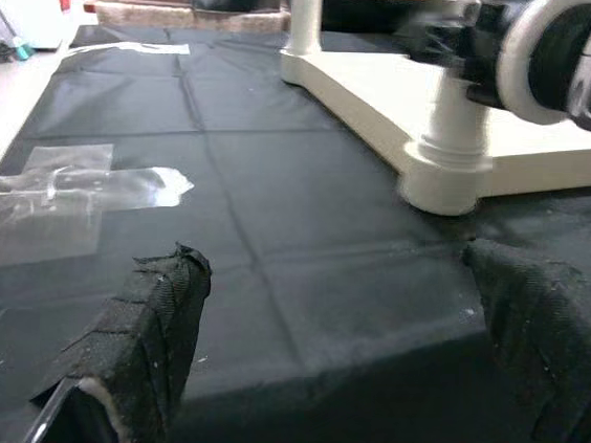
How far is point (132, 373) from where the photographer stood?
0.07m

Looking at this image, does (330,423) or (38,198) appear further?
(38,198)

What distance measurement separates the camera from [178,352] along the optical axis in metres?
0.08

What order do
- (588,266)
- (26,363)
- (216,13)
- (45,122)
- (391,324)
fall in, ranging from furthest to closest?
(216,13) → (45,122) → (588,266) → (391,324) → (26,363)

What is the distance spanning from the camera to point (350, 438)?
0.615 ft

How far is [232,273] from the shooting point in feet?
0.74

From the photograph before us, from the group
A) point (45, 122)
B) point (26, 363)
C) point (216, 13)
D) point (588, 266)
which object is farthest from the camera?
point (216, 13)

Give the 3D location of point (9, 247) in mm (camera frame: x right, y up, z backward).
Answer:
(-149, -14, -228)

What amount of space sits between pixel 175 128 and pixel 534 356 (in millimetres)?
371

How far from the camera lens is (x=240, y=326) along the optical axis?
0.19 metres

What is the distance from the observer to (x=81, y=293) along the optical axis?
0.666 ft

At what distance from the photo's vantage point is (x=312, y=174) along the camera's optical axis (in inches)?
13.22

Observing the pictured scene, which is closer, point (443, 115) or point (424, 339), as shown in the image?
point (424, 339)

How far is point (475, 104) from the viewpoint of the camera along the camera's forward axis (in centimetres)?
25.5

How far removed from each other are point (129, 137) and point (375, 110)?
0.21 m

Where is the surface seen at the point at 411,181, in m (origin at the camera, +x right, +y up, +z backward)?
(0.081, 0.028, -0.296)

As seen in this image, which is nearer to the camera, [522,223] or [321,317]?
[321,317]

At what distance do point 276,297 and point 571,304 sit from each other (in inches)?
6.11

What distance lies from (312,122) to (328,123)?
16 millimetres

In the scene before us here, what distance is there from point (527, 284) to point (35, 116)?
43.1 centimetres

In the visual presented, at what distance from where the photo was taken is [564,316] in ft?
0.22

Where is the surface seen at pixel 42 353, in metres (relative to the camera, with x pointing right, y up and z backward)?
(-0.100, -0.053, -0.173)

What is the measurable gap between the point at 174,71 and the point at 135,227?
372mm
